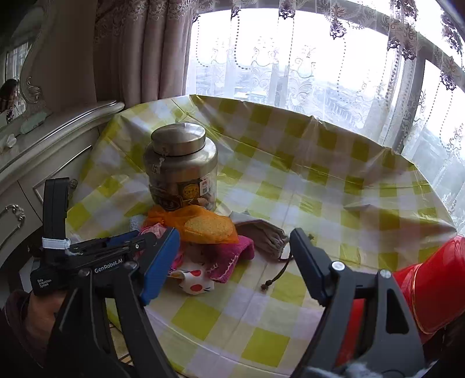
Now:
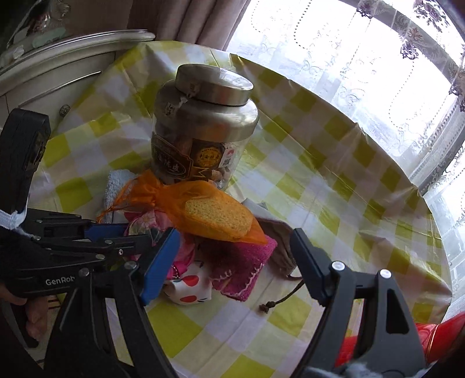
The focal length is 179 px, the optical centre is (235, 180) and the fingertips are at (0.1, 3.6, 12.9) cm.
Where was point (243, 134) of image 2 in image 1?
[210, 167]
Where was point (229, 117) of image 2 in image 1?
[196, 159]
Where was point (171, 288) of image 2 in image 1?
[184, 281]
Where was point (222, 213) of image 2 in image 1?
[207, 225]
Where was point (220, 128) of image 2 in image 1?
[192, 170]
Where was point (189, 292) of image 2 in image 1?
[195, 283]
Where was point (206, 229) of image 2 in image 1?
[197, 238]
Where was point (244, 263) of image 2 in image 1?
[224, 256]
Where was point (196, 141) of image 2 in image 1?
[179, 183]
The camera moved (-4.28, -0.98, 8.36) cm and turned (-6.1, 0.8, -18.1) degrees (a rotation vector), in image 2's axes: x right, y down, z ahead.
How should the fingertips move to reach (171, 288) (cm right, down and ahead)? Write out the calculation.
Same point in image 1: (184, 281)
Lens distortion: noticeable, but triangulation still works here
Without the rotation = (184, 281) rotated by (6.1, -0.8, 18.1) degrees = (159, 238)
Shift in y = 238 − 288 = -50 px
Pixels from centre = 238 − 180 = 58 px
Depth = (focal length × move down − pixels from centre × move ahead) ÷ shift = (179 × (-0.98) − 58 × 8.36) ÷ (-50) = (-175.42 − 484.88) ÷ (-50) = -660.3 ÷ (-50) = 13.2 cm
Right of the camera ≈ -5.7 cm
Down from the camera ≈ 9.6 cm
Offset = (right, down, depth) − fingertips = (-5.7, 9.6, 13.2) − (0.1, 3.6, 12.9) = (-5.8, 6.0, 0.3) cm
Would closing now pinch that exact spot? no
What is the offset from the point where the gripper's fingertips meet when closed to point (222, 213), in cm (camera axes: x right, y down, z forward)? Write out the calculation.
Same point in image 1: (207, 225)
Lens distortion: small
Without the rotation = (207, 225) rotated by (6.1, -0.8, 18.1) degrees = (196, 195)
Shift in x = 196 − 222 = -26 px
Pixels from centre = 196 − 235 = -39 px
Depth = (focal length × move right − pixels from centre × move ahead) ÷ shift = (179 × (-4.28) − (-39) × 8.36) ÷ (-26) = (-766.12 − (-326.04)) ÷ (-26) = -440.08 ÷ (-26) = 16.9 cm
Right of the camera = (x − centre x) × depth ÷ focal length = (222 − 235) × 16.9 ÷ 179 = -1.2 cm
Down from the camera = (y − centre y) × depth ÷ focal length = (213 − 180) × 16.9 ÷ 179 = 3.1 cm
Offset = (right, down, depth) − fingertips = (-1.2, 3.1, 16.9) − (0.1, 3.6, 12.9) = (-1.3, -0.5, 4.0) cm
Would closing now pinch that exact spot? no
